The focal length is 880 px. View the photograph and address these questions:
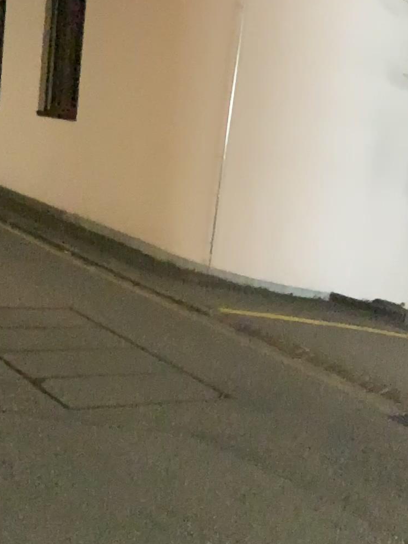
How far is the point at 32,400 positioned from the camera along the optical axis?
4784 mm

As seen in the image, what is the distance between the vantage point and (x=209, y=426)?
491 cm

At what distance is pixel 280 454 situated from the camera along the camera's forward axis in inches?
184

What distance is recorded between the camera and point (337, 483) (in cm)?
440
